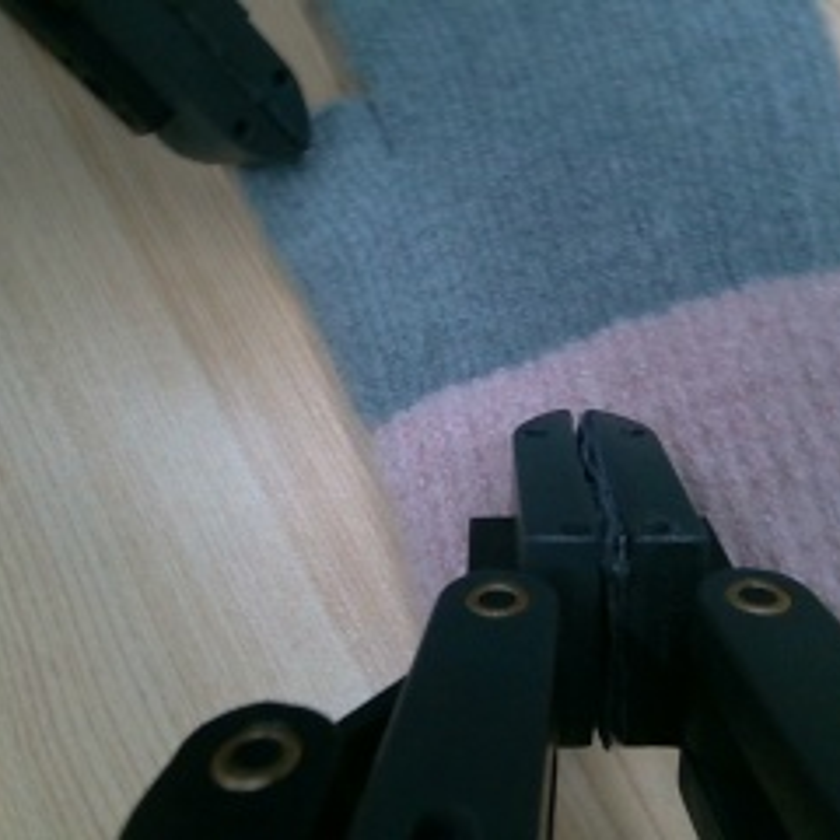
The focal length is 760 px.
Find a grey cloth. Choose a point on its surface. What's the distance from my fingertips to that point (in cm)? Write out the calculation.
Where the fingertips would meet: at (572, 478), depth ≈ 11.2 cm
Grey cloth: at (589, 166), depth ≈ 11.9 cm
Ahead = object depth − fingertip depth = 11.9 − 11.2 = 0.7 cm
Right of the fingertips ≈ 0.3 cm
Down from the fingertips ≈ -4.8 cm
Total distance = √(ahead² + right² + down²) = √(0.7² + 0.3² + (-4.8)²) = 4.9 cm
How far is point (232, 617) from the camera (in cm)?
12.5
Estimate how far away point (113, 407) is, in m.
0.137
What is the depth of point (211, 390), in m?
0.135
